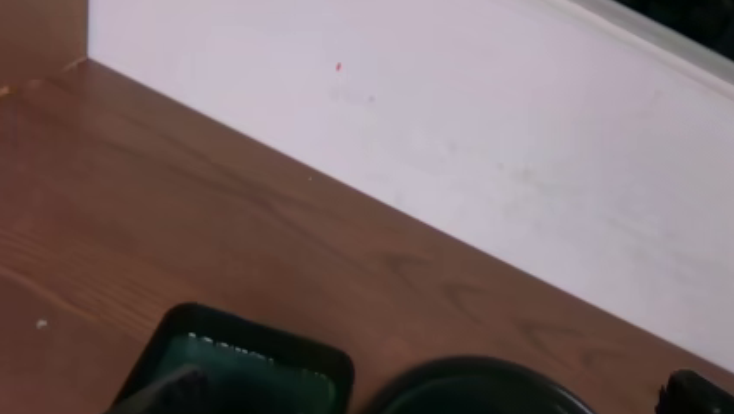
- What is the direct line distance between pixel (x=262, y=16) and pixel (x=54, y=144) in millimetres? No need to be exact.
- Pixel (x=54, y=144) lies at a distance from pixel (x=262, y=16) of about 294 mm.
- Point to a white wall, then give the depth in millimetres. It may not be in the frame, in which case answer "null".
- (x=573, y=146), 669 mm
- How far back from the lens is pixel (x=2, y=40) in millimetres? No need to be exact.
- Pixel (x=2, y=40) sits 715 mm from the camera.
